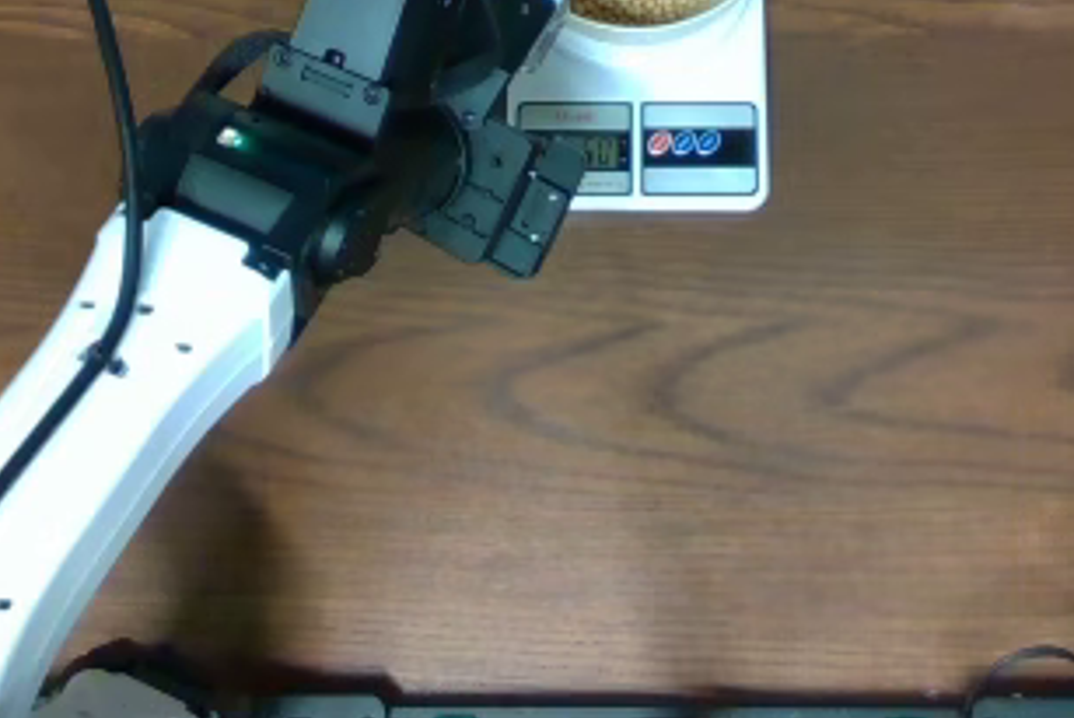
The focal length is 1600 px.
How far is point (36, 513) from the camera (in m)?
0.453
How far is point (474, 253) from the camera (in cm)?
71.0
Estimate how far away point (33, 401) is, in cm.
47.6
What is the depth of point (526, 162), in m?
0.699
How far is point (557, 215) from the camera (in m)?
0.717
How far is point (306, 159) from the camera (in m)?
0.546
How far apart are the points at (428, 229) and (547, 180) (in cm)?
5.8
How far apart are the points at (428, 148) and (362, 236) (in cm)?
10.1
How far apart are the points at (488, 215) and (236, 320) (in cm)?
21.3
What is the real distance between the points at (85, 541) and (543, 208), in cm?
30.1
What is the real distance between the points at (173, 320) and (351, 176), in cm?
8.3
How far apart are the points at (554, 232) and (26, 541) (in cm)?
31.7
